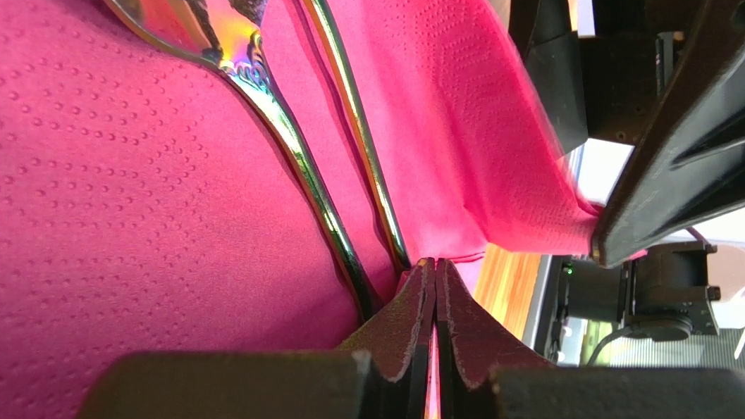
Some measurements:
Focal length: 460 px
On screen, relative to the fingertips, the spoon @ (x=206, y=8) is higher.
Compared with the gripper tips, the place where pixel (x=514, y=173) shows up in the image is higher.
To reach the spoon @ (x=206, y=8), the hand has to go left.
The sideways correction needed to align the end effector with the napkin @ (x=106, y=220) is 43 mm to the left.
